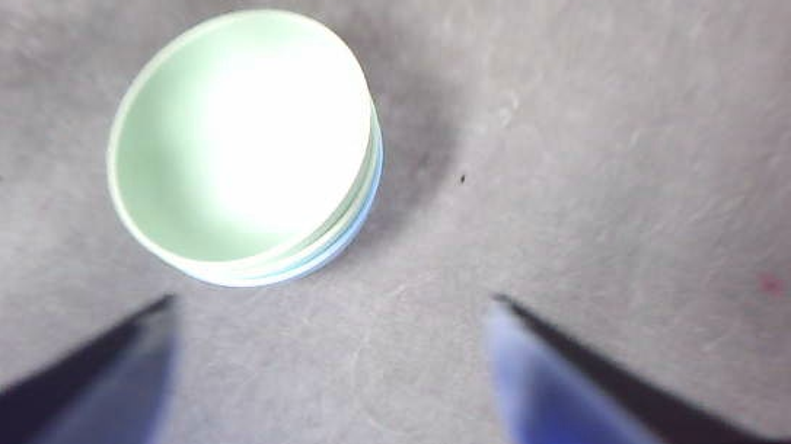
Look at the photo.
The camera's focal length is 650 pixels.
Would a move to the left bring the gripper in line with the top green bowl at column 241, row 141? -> Yep
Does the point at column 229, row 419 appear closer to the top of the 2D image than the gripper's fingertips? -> Nope
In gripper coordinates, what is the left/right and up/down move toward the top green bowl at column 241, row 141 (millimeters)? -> 55 millimeters to the left and 44 millimeters down
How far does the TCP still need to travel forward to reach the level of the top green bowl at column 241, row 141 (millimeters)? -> Approximately 254 millimeters
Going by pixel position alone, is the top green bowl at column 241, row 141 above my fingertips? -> Yep
